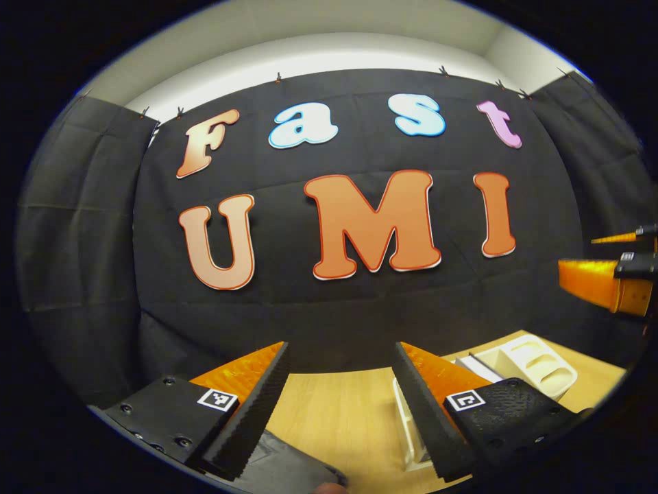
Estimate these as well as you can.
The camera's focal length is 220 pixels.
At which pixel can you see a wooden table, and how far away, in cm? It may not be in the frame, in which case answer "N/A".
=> (340, 412), 43.0 centimeters
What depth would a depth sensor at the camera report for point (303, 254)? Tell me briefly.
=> Somewhere near 63.7 centimeters.
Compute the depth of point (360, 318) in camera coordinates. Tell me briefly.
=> Estimated at 63.5 centimeters.
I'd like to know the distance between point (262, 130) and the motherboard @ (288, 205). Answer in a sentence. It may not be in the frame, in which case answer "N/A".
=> N/A
